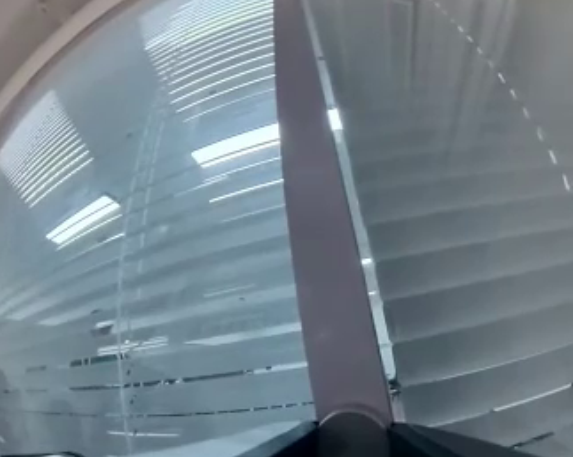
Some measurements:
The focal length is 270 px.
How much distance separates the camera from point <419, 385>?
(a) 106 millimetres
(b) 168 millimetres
a

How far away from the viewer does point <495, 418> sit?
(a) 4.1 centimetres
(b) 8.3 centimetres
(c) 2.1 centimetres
b

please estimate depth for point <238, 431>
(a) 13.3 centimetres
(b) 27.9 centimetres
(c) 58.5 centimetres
a

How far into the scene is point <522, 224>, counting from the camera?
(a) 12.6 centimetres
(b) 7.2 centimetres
a

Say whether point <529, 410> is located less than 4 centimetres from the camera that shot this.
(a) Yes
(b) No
b

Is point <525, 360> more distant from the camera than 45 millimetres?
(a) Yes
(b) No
a

